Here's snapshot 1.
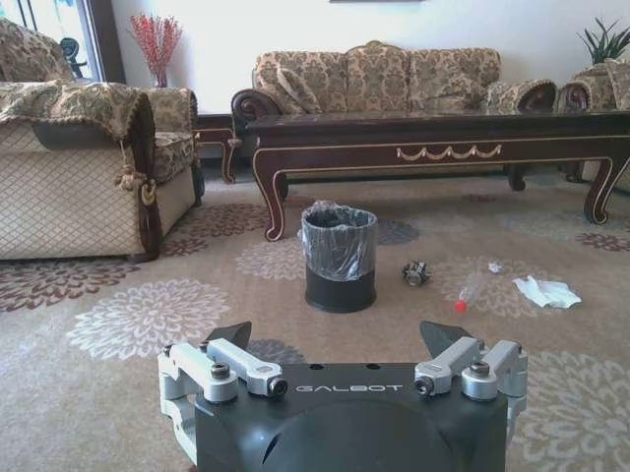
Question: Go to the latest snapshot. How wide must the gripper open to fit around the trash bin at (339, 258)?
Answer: Approximately 0.21 m

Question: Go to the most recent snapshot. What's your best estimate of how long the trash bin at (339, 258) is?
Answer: Approximately 0.34 m

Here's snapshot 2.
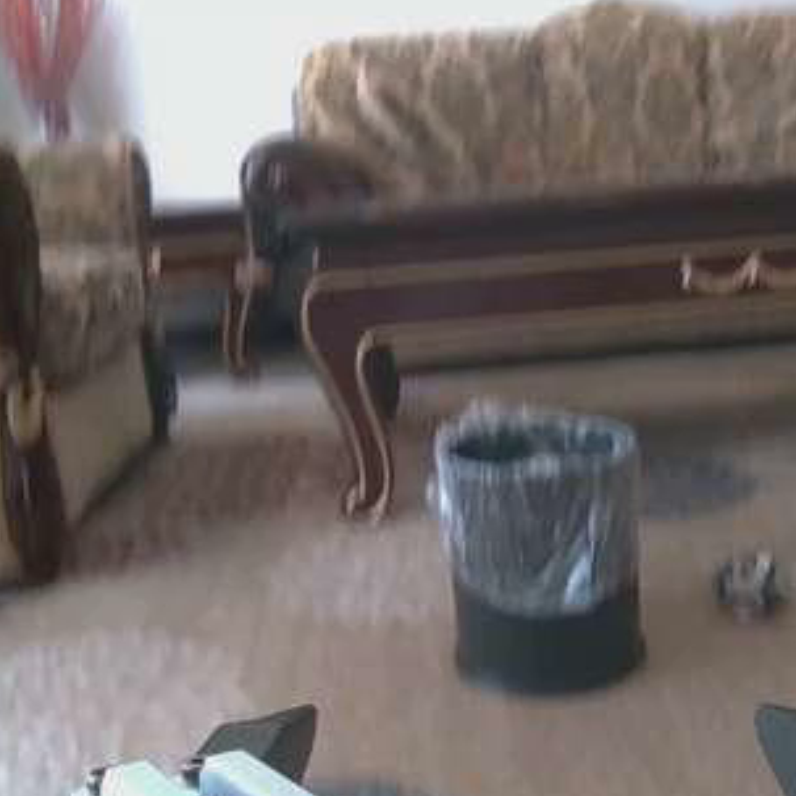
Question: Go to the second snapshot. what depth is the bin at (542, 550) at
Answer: Approximately 1.08 m

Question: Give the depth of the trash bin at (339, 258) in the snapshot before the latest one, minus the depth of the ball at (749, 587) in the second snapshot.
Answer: -0.17 m

